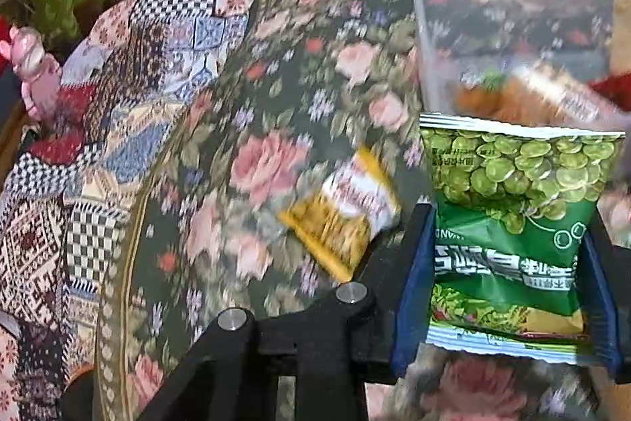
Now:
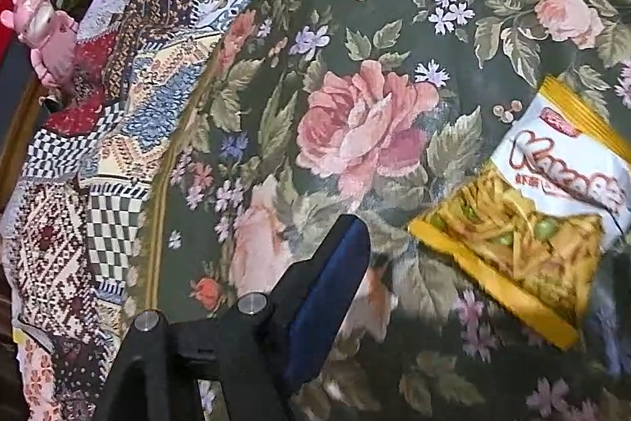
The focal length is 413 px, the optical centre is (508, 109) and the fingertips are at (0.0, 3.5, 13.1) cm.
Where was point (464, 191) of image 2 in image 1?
[307, 200]
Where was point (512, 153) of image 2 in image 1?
[332, 182]
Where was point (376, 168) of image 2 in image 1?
[270, 188]
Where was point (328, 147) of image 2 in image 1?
[246, 176]
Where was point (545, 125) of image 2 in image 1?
[350, 169]
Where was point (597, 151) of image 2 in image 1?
[371, 183]
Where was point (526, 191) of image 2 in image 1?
[336, 202]
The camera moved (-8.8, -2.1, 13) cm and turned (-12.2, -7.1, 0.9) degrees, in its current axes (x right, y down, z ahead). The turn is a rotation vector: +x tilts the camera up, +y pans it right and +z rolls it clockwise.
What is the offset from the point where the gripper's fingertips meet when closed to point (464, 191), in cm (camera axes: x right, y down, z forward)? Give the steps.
In image 1: (307, 200)
Lens distortion: too large to triangulate
Estimated depth ~ 14.2 cm
Right of the camera = (x - centre x) * depth / focal length = (464 - 508) * 14.2 / 413 = -1.5 cm
Down from the camera = (y - centre y) * depth / focal length = (191 - 109) * 14.2 / 413 = 2.8 cm
Offset = (right, down, depth) - fingertips = (-1.5, 2.8, 14.2) - (0.0, 3.5, 13.1) = (-1.5, -0.7, 1.1) cm
Between the fingers? maybe
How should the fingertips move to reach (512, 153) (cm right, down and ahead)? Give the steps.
In image 1: (332, 182)
Lens distortion: too large to triangulate
Estimated depth ~ 14.7 cm
Right of the camera = (x - centre x) * depth / focal length = (512 - 508) * 14.7 / 413 = 0.1 cm
Down from the camera = (y - centre y) * depth / focal length = (153 - 109) * 14.7 / 413 = 1.6 cm
Offset = (right, down, depth) - fingertips = (0.1, 1.6, 14.7) - (0.0, 3.5, 13.1) = (0.1, -1.9, 1.6) cm
Between the fingers? no
